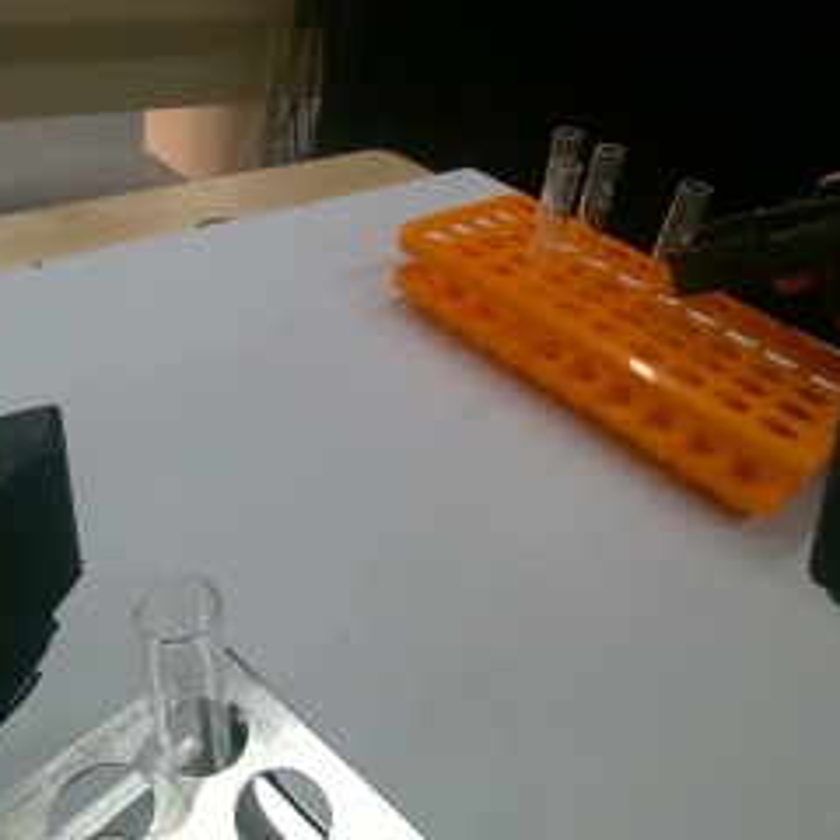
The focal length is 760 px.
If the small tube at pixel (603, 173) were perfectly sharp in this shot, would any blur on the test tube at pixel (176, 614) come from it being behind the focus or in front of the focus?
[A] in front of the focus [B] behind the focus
A
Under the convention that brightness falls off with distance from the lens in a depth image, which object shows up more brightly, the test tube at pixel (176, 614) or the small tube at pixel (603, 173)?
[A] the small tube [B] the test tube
B
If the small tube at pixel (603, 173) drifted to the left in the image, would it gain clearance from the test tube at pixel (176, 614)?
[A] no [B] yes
A
